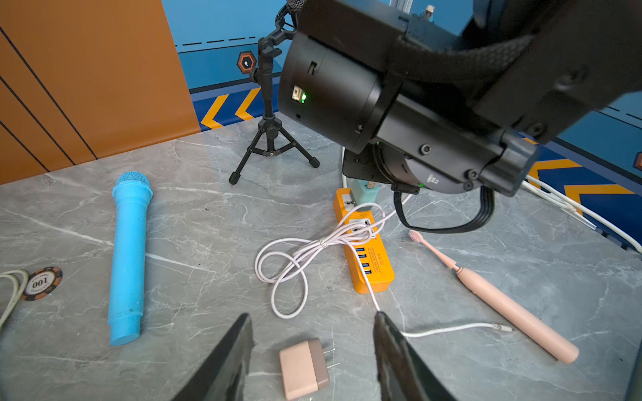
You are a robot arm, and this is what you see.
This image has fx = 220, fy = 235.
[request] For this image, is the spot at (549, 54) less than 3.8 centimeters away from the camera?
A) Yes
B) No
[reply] B
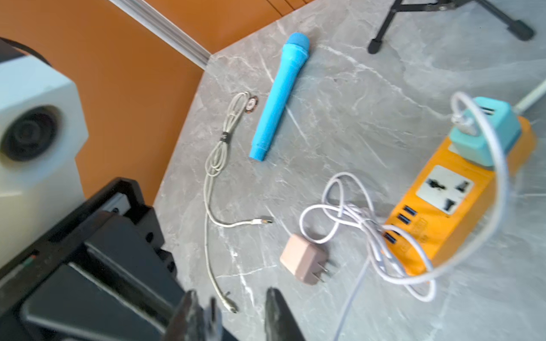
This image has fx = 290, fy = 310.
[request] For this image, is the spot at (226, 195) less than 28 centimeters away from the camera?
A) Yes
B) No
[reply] B
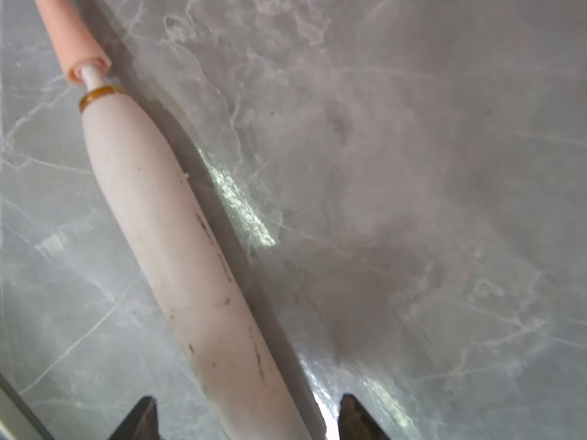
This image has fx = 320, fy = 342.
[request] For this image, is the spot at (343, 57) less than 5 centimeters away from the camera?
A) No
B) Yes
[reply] A
